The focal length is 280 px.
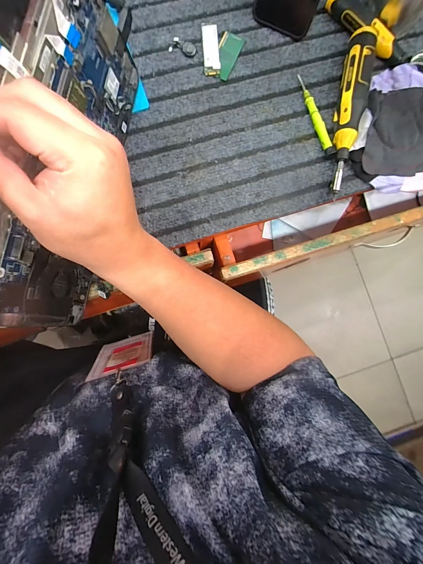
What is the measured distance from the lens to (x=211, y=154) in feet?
1.22

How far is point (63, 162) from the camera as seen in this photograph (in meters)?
0.17

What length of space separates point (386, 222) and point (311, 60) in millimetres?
255

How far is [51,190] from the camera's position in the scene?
175 mm

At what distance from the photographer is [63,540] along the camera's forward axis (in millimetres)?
218

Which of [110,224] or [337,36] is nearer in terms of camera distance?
[110,224]

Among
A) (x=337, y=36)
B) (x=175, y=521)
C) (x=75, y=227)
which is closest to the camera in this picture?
(x=75, y=227)

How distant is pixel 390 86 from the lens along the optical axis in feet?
1.29

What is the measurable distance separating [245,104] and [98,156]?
0.963 feet

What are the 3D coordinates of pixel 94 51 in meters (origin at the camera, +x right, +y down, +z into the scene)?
(-0.118, -0.232, 0.281)

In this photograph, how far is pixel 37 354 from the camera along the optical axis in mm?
618

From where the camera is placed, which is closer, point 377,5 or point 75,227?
point 75,227

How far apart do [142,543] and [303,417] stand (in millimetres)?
165

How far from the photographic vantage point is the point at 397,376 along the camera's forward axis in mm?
1132

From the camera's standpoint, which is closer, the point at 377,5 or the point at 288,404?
the point at 288,404

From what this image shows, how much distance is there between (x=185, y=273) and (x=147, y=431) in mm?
173

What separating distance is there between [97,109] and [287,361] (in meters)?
0.34

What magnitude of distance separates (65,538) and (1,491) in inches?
3.16

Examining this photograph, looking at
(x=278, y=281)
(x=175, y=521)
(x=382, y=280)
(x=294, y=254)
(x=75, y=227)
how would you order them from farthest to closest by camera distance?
(x=278, y=281)
(x=382, y=280)
(x=294, y=254)
(x=175, y=521)
(x=75, y=227)

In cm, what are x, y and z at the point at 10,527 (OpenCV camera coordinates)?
(-16.7, 20.4, 23.2)

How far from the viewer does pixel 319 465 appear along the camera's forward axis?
226mm

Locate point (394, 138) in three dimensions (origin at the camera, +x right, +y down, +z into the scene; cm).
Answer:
(25.5, -19.9, 38.8)

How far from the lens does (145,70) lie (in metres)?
0.38
